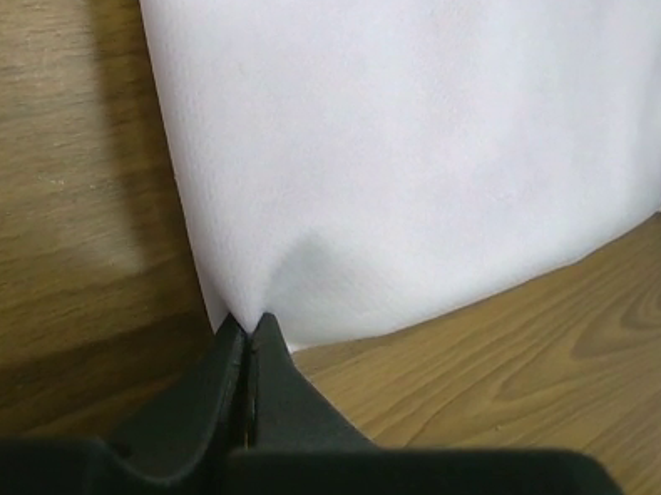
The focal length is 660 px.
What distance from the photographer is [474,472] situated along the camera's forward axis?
0.109 feet

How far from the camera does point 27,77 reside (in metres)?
0.12

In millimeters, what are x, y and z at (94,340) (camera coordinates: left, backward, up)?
(49, -133, -19)

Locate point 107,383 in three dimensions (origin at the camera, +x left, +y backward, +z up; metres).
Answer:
(0.047, -0.136, -0.029)

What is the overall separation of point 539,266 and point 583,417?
0.287 feet

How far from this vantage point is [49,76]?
0.12 meters

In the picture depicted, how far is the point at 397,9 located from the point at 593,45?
0.08m

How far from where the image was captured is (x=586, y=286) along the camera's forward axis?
0.831 feet

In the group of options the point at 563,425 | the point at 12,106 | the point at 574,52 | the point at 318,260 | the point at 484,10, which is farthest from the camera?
the point at 563,425

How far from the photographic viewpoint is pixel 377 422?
0.19 meters

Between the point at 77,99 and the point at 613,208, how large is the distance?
183mm

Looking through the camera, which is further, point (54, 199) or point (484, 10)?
point (484, 10)

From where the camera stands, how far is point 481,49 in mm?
181

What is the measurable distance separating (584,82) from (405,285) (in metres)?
0.10

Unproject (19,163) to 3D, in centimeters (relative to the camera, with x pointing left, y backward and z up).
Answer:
(5.9, -11.9, 1.6)

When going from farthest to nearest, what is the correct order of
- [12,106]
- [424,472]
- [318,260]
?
[318,260]
[12,106]
[424,472]

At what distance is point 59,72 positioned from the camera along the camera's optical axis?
121 millimetres

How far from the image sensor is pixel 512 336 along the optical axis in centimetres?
22.7

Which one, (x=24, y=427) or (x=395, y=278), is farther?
(x=395, y=278)

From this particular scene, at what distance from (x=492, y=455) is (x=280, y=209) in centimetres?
11.6

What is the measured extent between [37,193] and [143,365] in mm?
44

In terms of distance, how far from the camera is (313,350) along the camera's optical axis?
0.17m

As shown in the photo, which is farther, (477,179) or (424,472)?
(477,179)
